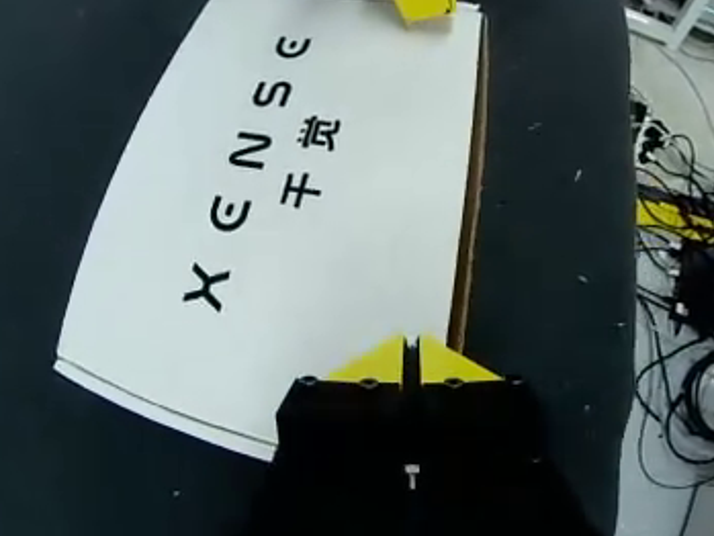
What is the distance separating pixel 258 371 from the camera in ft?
0.41

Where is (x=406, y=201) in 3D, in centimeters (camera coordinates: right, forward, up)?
(1.6, 13.6, 2.1)

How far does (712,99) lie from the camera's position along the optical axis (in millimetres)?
1022

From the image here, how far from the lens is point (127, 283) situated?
138 mm

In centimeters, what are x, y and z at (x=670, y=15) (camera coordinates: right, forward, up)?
(112.2, 104.9, 86.8)

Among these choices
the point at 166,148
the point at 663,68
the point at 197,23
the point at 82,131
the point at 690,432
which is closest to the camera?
the point at 166,148

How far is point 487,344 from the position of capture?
16.5 cm

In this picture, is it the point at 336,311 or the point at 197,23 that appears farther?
the point at 197,23

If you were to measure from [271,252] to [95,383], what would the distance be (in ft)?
0.28

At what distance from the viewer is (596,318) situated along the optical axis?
164 mm

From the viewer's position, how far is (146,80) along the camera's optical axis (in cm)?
21.8

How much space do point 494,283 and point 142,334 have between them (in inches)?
5.31

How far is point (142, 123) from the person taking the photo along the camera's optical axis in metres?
0.16

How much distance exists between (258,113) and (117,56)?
16.3 cm

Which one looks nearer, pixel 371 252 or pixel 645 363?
pixel 371 252

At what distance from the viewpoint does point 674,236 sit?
2.786ft

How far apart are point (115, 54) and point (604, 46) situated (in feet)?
1.03

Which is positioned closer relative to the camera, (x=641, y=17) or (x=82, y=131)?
(x=82, y=131)

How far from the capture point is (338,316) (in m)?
0.13

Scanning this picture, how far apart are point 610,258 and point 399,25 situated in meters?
0.14

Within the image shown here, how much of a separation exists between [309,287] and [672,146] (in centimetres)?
129.0

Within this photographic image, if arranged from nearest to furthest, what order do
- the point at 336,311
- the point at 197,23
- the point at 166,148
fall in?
the point at 336,311, the point at 166,148, the point at 197,23

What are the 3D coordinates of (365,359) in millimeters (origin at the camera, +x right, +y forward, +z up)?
(2, 105, -23)
